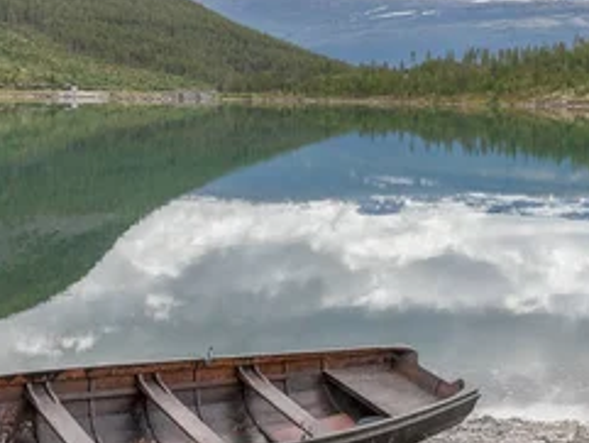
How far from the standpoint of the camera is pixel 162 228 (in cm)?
5272

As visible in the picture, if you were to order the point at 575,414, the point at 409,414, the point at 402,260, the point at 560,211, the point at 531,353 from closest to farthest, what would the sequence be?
the point at 409,414 < the point at 575,414 < the point at 531,353 < the point at 402,260 < the point at 560,211

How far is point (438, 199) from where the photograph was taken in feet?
215

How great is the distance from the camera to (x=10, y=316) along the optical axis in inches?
1334

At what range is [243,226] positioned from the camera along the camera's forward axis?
53703 millimetres

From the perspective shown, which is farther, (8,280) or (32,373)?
(8,280)

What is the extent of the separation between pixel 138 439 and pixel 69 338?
513 inches

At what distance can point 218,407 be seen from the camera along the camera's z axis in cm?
1971

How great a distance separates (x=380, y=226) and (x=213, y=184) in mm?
21771

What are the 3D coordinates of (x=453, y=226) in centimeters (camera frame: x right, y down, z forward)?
(845, 27, 5364)

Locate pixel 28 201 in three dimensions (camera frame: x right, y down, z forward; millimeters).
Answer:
(-15216, -1187, 61558)

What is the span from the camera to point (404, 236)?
50.4m

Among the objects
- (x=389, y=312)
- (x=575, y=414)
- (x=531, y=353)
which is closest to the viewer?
(x=575, y=414)

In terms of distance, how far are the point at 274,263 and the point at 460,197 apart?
86.6 ft

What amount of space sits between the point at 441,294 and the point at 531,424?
14.5m

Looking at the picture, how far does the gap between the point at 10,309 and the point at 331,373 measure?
17.3 m

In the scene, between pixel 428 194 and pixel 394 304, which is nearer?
pixel 394 304

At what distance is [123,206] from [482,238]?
2172 cm

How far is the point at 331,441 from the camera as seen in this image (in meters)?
16.8

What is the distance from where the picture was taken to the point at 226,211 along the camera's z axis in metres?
59.2

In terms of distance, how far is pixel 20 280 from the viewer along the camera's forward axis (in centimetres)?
3982

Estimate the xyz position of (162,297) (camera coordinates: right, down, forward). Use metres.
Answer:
(-4.54, 2.64, 36.84)

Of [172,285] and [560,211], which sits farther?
[560,211]
